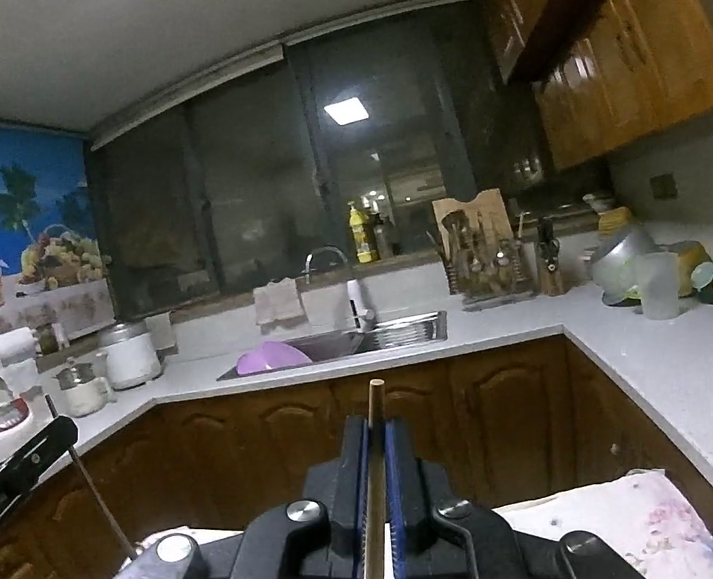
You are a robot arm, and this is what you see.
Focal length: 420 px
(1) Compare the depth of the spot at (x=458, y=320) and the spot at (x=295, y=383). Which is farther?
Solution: spot at (x=458, y=320)
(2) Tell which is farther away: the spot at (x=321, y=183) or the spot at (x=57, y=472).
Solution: spot at (x=321, y=183)
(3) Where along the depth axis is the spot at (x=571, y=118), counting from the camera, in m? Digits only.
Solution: 1.25
